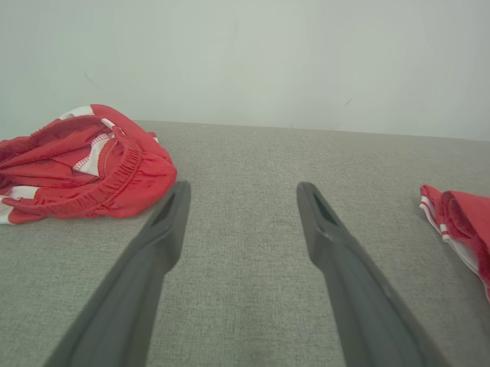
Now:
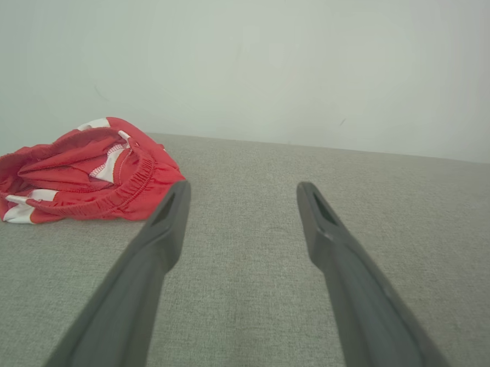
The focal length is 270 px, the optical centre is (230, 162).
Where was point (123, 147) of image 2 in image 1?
[108, 137]
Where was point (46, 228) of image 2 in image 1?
[26, 228]
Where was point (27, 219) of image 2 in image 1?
[6, 220]
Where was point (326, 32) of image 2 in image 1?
[330, 4]
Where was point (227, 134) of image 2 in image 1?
[226, 119]
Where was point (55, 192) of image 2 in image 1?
[36, 189]
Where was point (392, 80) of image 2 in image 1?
[402, 55]
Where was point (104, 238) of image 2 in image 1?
[89, 238]
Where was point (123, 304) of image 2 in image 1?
on the gripper
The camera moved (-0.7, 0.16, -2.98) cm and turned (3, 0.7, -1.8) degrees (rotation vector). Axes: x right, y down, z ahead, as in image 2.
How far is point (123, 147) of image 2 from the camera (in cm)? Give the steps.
Match in image 1: (108, 137)
Lens distortion: small
With the camera's turn undone = (108, 137) rotated by (-3, -0.7, 1.8) degrees = (105, 147)
Shift in x = 105 - 123 = -18 px
Pixels from centre = 105 - 230 = -125 px
Depth = (focal length * move right - pixels from centre * move ahead) / shift = (270 * (-0.7) - (-125) * (-2.98)) / (-18) = (-189 - 372.5) / (-18) = -561.5 / (-18) = 31.2 cm
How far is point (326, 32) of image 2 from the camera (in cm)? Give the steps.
Match in image 1: (330, 4)
Lens distortion: small
With the camera's turn undone = (330, 4) rotated by (-3, -0.7, 1.8) degrees = (328, 26)
Shift in y = 26 - 32 = -6 px, too small to triangulate
Depth: about 55.4 cm
